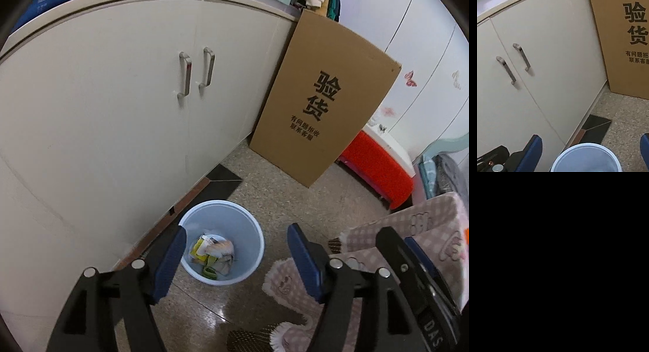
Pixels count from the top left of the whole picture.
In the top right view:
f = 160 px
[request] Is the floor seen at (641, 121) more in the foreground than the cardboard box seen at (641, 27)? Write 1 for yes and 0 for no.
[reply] 0
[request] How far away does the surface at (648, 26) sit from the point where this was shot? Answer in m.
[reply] 0.603 m.
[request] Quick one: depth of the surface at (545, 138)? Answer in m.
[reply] 0.646 m.
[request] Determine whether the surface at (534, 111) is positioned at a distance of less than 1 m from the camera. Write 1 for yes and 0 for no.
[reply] 1
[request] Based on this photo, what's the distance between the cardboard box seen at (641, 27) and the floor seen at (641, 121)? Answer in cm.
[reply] 51.5 cm.
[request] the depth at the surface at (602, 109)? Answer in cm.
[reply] 96.5 cm.
